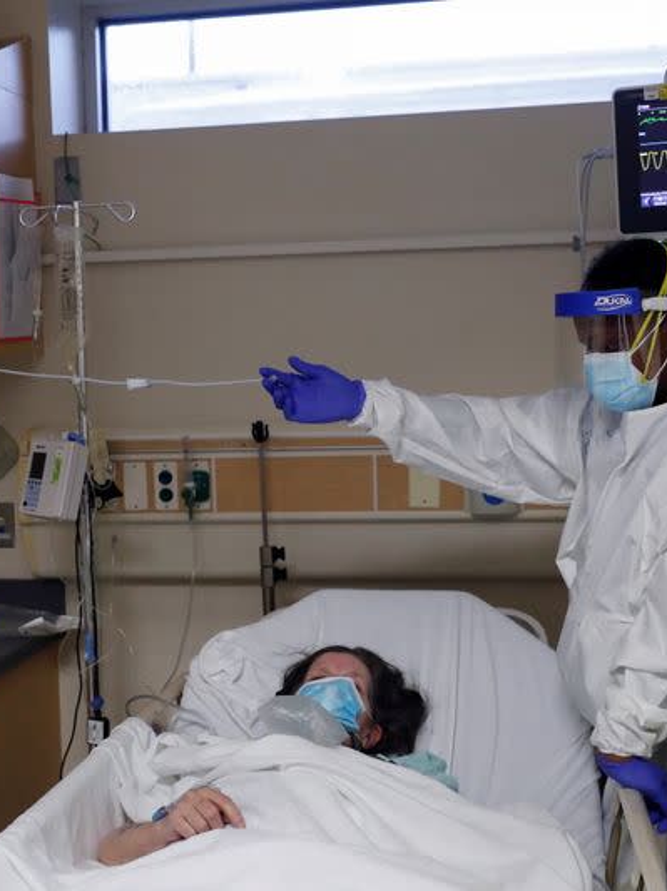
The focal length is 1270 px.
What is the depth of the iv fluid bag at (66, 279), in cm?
282.4
